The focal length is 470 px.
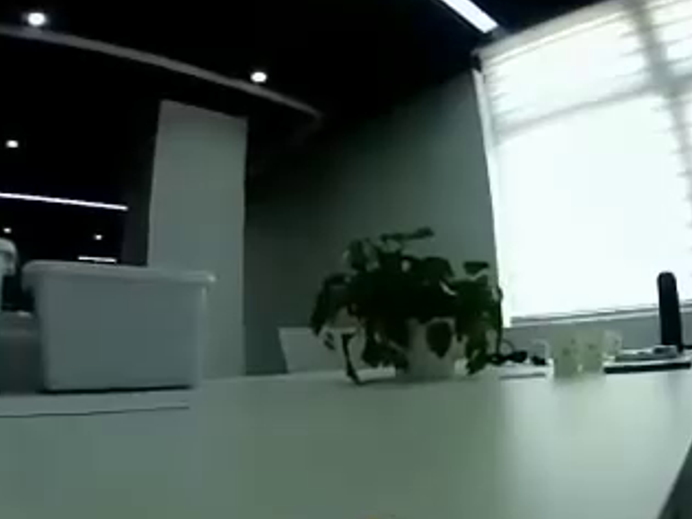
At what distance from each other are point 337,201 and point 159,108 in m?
1.56

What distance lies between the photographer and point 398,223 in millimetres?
3160

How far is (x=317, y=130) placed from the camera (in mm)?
3907

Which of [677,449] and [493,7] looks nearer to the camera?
[677,449]

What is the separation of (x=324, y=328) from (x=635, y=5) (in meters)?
2.53

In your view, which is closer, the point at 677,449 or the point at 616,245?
the point at 677,449

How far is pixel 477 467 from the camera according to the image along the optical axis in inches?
9.84

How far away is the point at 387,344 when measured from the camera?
97.8 centimetres

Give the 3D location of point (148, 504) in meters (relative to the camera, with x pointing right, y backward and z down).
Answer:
(-0.102, -0.197, 0.122)

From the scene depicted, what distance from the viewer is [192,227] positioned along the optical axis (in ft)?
10.31

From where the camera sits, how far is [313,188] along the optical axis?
386.1 centimetres

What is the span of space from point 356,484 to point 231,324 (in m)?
3.09

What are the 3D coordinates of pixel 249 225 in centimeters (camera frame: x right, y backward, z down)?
(-94.1, -446.1, -33.9)

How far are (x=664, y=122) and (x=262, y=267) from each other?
3.42 m

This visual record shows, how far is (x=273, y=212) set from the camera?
4.20 meters

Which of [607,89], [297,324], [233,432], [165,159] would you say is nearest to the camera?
[233,432]

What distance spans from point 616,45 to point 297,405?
8.454 ft

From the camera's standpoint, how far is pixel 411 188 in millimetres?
3099

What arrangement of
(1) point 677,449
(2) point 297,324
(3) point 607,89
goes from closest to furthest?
(1) point 677,449 < (3) point 607,89 < (2) point 297,324

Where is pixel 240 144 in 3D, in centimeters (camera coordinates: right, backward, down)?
(-84.5, -360.0, -93.7)

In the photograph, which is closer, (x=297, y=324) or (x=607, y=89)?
(x=607, y=89)

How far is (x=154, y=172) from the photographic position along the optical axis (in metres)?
3.01

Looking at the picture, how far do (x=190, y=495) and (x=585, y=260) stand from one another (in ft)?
7.81
